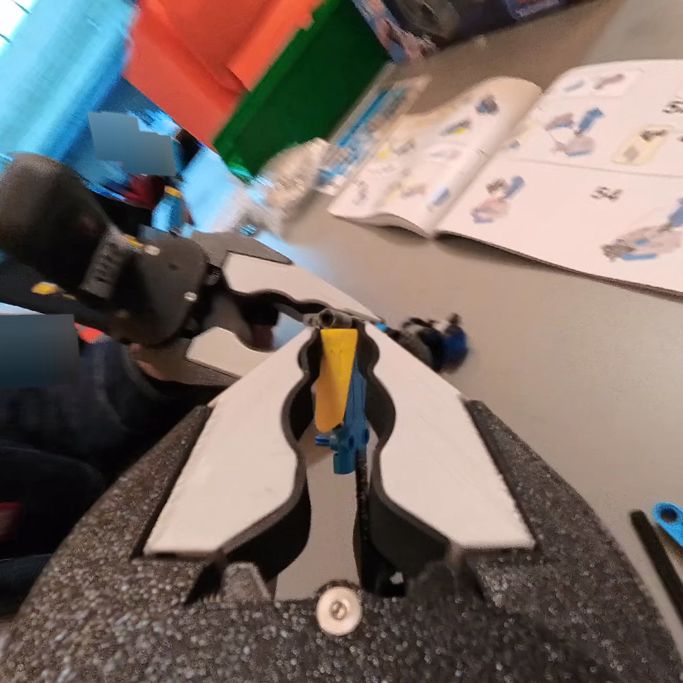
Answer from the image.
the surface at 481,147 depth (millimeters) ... 280
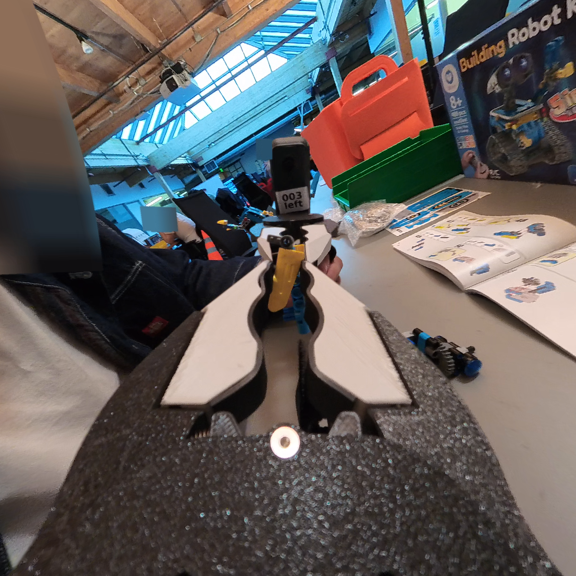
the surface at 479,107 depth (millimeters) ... 404
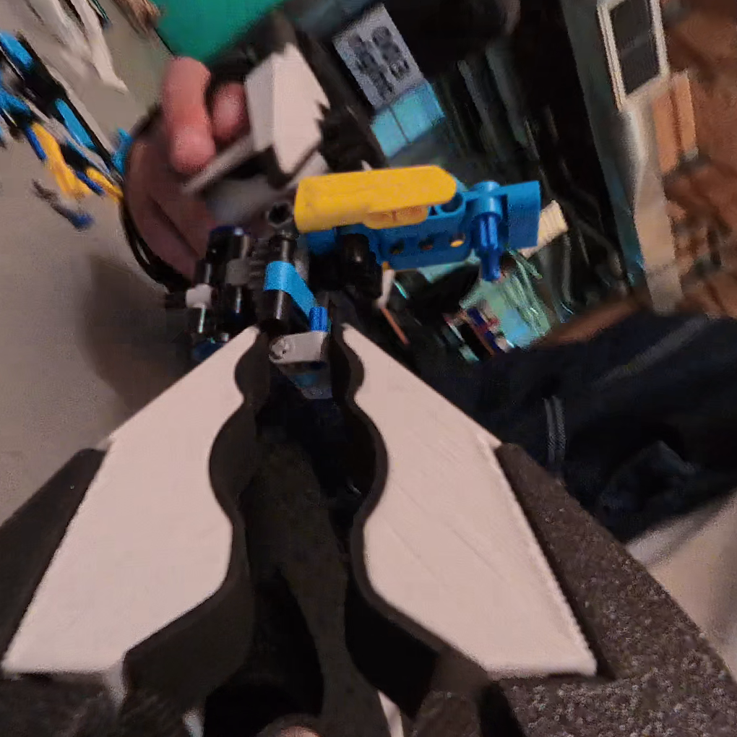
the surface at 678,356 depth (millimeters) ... 427
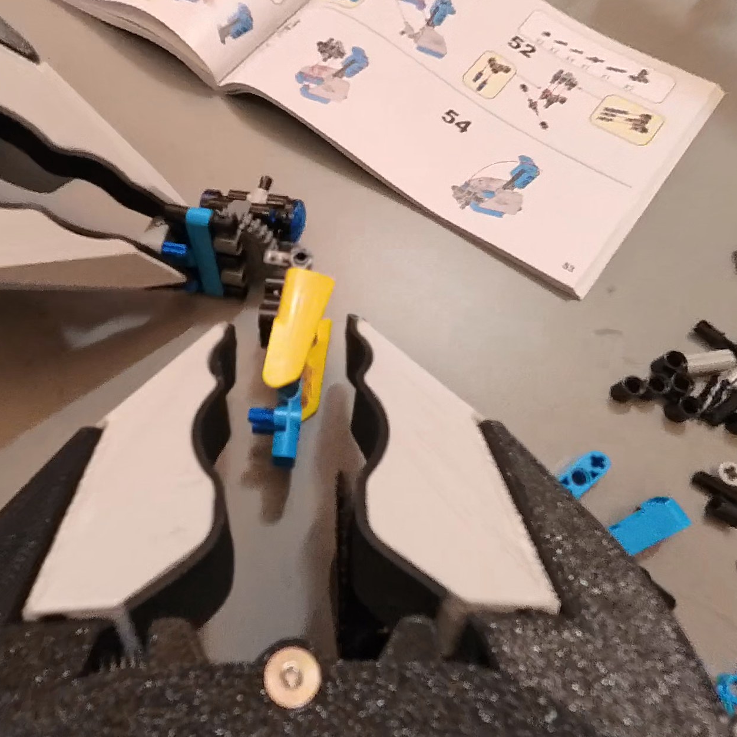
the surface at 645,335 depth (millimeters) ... 191
